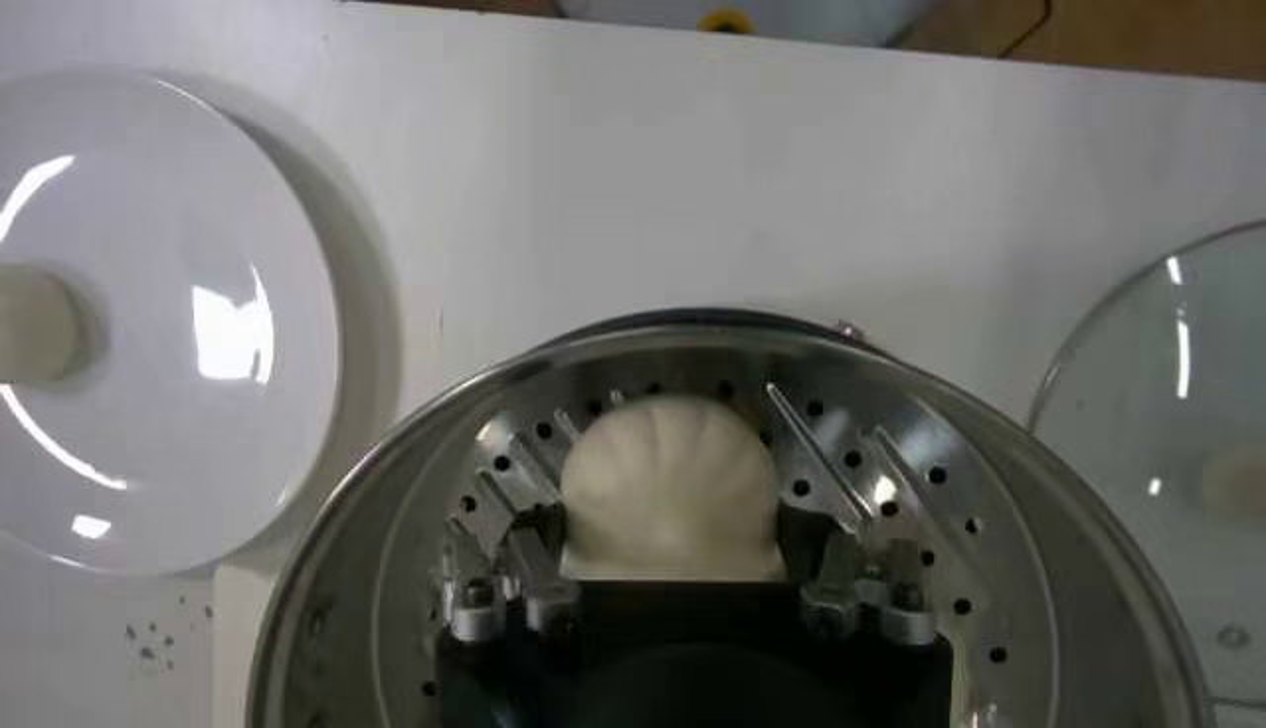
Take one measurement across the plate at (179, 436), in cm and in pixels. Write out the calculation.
Actual size ≈ 31.3 cm
Opposite edges: (172, 86), (172, 572)
Apparent size = 572 − 86 = 486 px
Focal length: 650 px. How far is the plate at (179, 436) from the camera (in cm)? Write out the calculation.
Depth = focal length × actual size ÷ apparent size = 650 × 31.3 ÷ 486 = 41.9 cm
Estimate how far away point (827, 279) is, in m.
0.392
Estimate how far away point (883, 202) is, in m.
0.385
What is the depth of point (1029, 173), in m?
0.378
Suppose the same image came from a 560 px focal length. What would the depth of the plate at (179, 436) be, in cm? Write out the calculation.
Depth = focal length × actual size ÷ apparent size = 560 × 31.3 ÷ 486 = 36.1 cm
